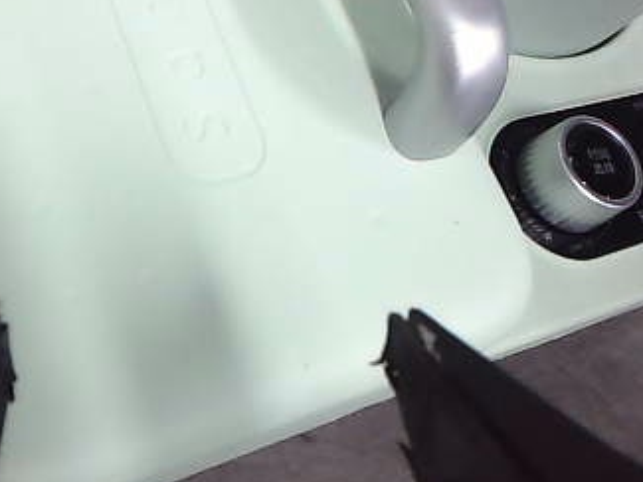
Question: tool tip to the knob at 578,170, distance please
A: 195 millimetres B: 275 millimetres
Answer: A

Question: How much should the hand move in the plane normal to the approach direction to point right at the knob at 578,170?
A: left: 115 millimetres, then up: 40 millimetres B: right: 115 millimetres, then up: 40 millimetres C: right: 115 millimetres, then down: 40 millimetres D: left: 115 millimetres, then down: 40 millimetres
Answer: C

